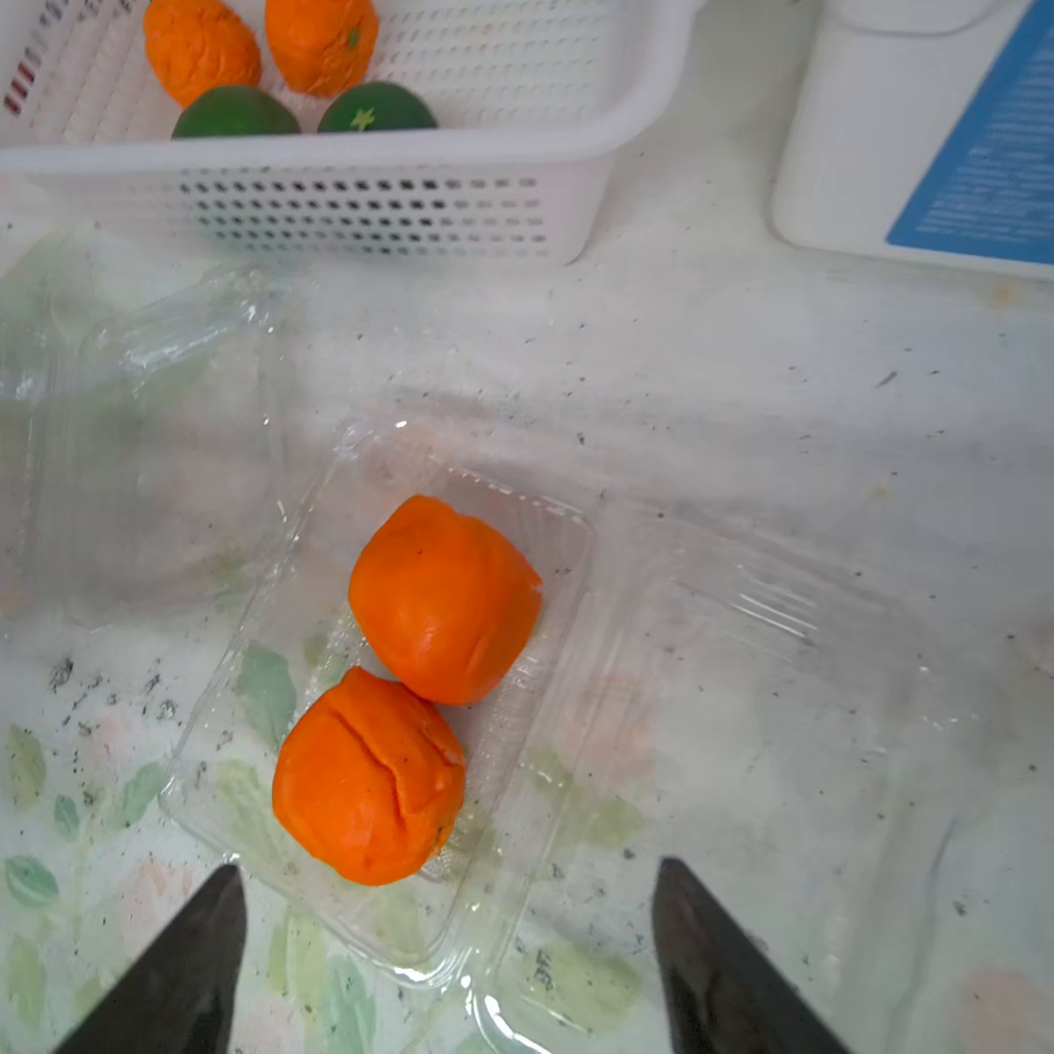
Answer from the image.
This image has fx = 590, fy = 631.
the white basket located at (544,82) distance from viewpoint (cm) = 35
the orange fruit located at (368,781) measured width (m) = 0.07
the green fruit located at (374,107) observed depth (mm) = 291
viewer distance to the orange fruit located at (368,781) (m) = 0.21
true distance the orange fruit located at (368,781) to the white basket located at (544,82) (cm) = 37
